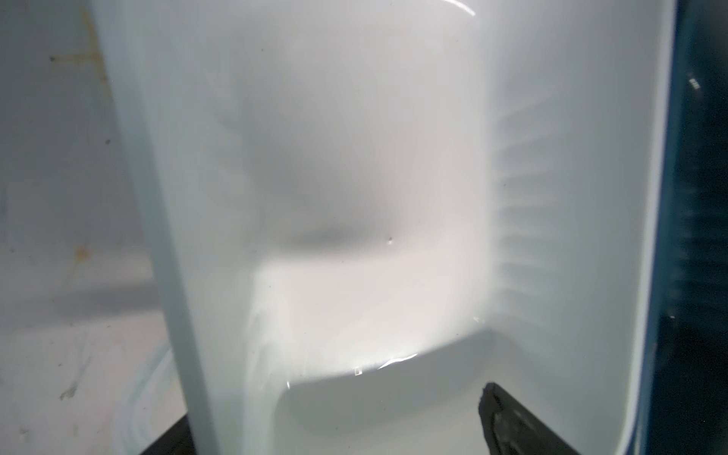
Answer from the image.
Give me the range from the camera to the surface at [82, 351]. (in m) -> I'd estimate 0.114 m.
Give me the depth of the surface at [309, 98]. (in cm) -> I'd estimate 11.7 cm.
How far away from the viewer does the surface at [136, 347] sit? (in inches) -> Around 4.7 in.
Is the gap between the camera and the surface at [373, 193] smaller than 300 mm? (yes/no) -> yes
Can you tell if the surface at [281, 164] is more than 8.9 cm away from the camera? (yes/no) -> yes
